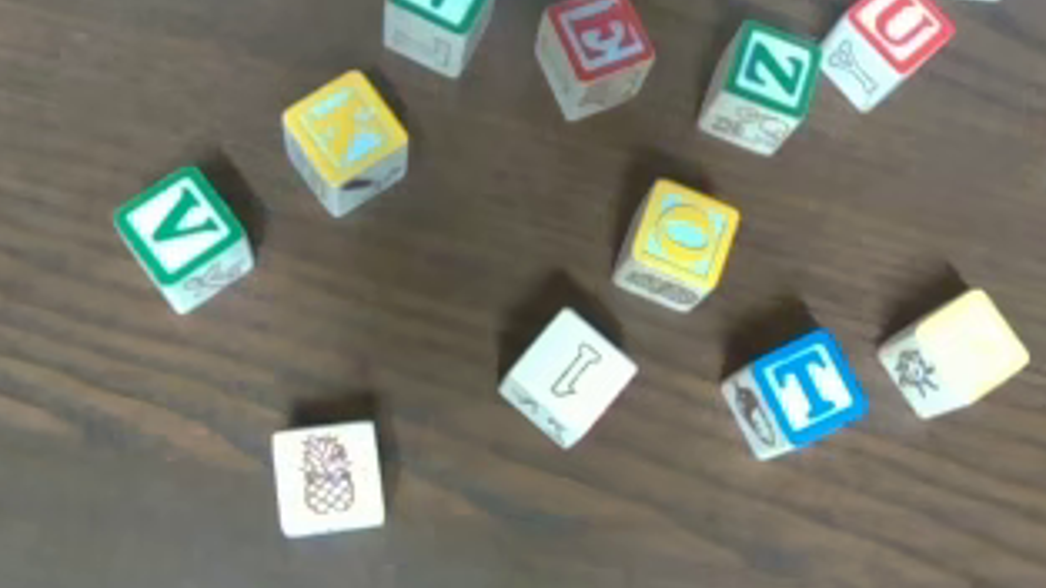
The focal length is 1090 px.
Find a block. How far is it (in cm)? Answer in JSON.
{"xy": [342, 131], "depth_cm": 34.6}
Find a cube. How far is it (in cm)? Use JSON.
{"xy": [188, 238], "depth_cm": 33.2}
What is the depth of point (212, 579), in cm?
34.2
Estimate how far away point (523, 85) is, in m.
0.390
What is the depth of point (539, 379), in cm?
33.7
